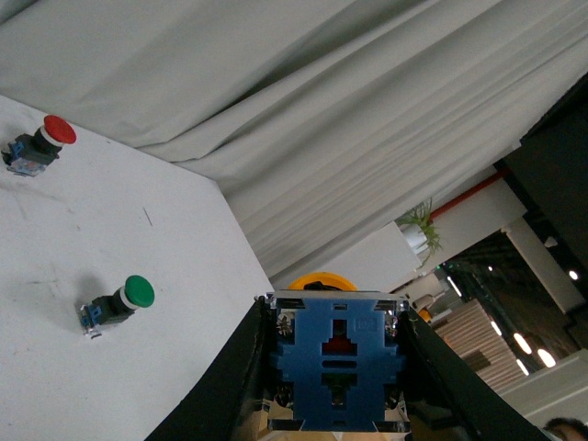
For the domed cap located at <140, 291> to be centred across the width of the image, it must move to the right.
To be horizontally centred in the photo, the red-capped button located at <60, 130> would need to move right.
Sliding the red-capped button located at <60, 130> over to the domed cap located at <140, 291> would move it in the image in this vertical direction: down.
